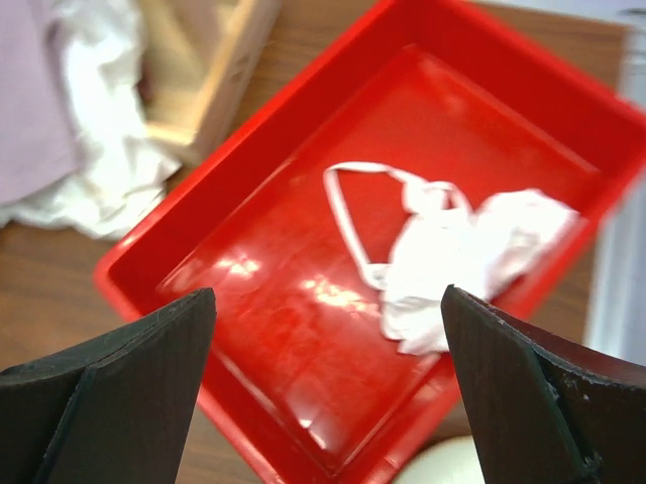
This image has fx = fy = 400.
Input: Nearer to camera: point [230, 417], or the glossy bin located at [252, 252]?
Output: point [230, 417]
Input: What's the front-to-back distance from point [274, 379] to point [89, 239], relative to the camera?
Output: around 6.0cm
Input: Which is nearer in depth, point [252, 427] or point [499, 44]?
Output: point [252, 427]
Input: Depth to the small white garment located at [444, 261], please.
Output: around 33.5cm
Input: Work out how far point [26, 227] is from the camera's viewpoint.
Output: around 44.4cm
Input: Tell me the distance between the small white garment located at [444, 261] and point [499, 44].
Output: around 22.4cm
